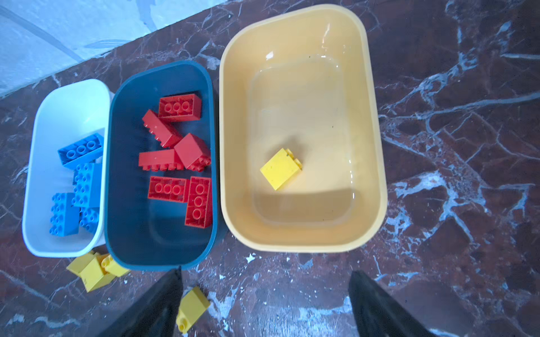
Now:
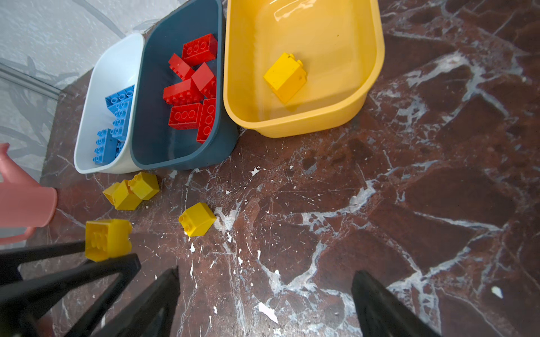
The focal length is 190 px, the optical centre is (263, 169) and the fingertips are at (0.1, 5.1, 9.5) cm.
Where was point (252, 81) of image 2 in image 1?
[245, 161]
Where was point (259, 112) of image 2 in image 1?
[251, 197]
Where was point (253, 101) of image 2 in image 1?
[246, 184]
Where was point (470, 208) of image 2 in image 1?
[440, 319]
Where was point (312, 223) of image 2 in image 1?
[310, 319]
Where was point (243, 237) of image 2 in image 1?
[241, 326]
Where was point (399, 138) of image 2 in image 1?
[387, 246]
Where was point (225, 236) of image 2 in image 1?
[220, 324]
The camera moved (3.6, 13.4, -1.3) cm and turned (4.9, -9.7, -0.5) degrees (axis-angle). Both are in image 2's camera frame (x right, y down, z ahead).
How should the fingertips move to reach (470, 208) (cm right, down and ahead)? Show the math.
Same point in image 1: (440, 319)
Lens distortion: small
Corrected for the turn = (440, 319) rotated by (-4.9, 9.7, 0.5) degrees = (532, 388)
Shift in y = 388 - 208 = 180 px
Pixels from centre = 388 - 169 = 219 px
Depth = (focal length * move down - pixels from centre * move ahead) / shift = (190 * 13.4 - 219 * (-1.3)) / 180 = (2546 - (-284.7)) / 180 = 2830.7 / 180 = 15.7 cm
Right of the camera ≈ 17.2 cm
Down from the camera ≈ 3.0 cm
Offset = (right, down, depth) - fingertips = (17.2, 3.0, 15.7) - (0.1, 5.1, 9.5) = (17.1, -2.1, 6.2) cm
Between the fingers? no
